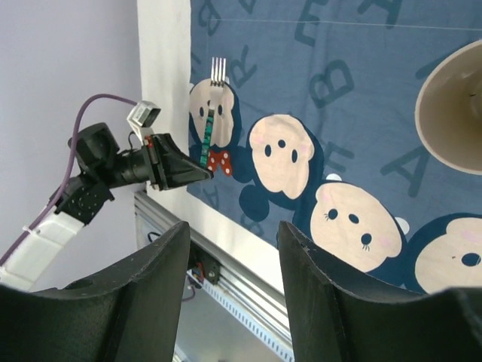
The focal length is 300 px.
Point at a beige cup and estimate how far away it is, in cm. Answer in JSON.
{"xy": [449, 101], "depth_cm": 25.1}
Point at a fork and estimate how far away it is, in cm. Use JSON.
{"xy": [218, 67], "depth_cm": 52.5}
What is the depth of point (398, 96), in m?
0.332
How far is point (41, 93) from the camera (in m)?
0.655
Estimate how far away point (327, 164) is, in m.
0.417
